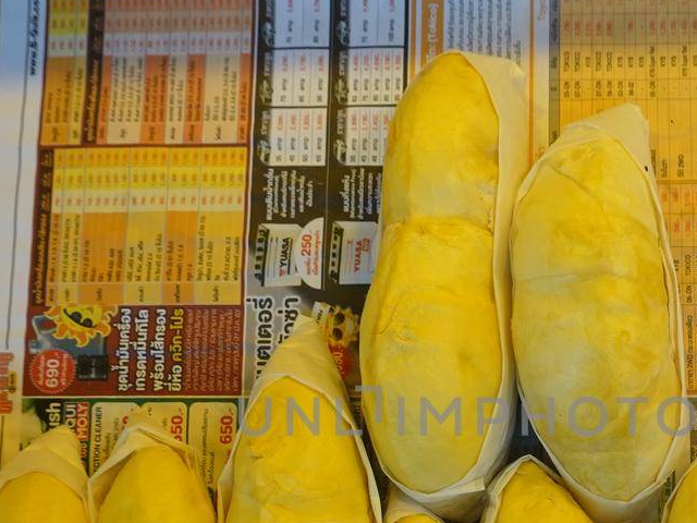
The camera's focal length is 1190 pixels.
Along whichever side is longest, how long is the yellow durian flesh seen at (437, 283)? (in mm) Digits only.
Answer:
210
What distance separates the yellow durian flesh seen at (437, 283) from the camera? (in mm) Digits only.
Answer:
568
